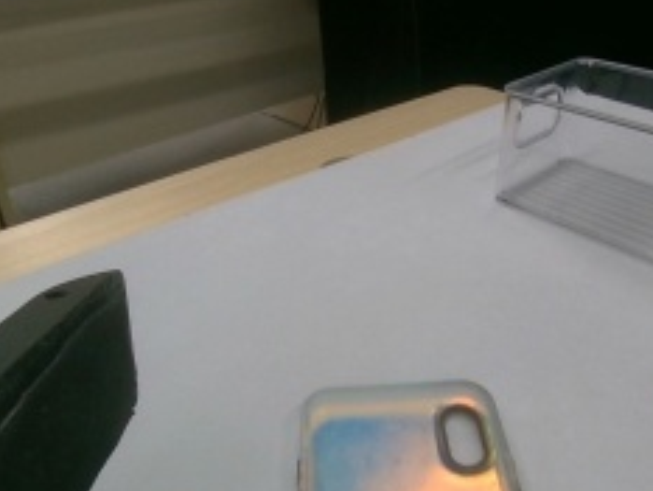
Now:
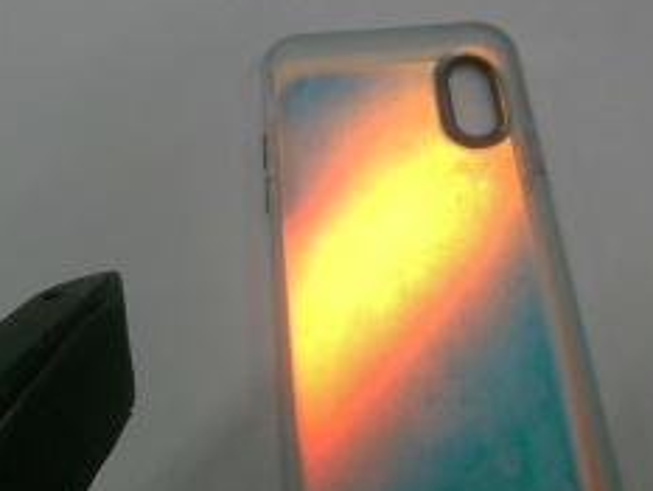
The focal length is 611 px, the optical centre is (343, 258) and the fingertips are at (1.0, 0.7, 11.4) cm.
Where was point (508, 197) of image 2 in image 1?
out of view
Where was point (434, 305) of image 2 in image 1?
out of view
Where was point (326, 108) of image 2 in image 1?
[349, 443]
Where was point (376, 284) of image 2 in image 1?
out of view
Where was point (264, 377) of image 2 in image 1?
out of view
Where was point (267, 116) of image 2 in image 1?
[303, 446]
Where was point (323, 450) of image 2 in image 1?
out of view
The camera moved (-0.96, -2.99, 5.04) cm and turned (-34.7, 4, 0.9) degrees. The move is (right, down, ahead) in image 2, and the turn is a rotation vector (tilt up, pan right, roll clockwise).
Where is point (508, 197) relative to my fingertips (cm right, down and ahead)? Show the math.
Match in image 1: out of view, so can't triangulate
Depth by eye ≈ 17.0 cm
Right of the camera = (x - centre x) · depth / focal length = (508 - 343) · 17.0 / 611 = 4.6 cm
Down from the camera = (y - centre y) · depth / focal length = (197 - 258) · 17.0 / 611 = -1.7 cm
From the fingertips = (right, down, depth) - fingertips = (4.6, -1.7, 17.0) - (1.0, 0.7, 11.4) = (3.6, -2.4, 5.6) cm
Between the fingers? no
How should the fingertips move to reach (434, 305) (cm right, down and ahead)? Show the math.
Match in image 1: out of view, so can't triangulate
Depth by eye ≈ 15.8 cm
Right of the camera = (x - centre x) · depth / focal length = (434 - 343) · 15.8 / 611 = 2.4 cm
Down from the camera = (y - centre y) · depth / focal length = (305 - 258) · 15.8 / 611 = 1.2 cm
From the fingertips = (right, down, depth) - fingertips = (2.4, 1.2, 15.8) - (1.0, 0.7, 11.4) = (1.4, 0.5, 4.4) cm
Between the fingers? no
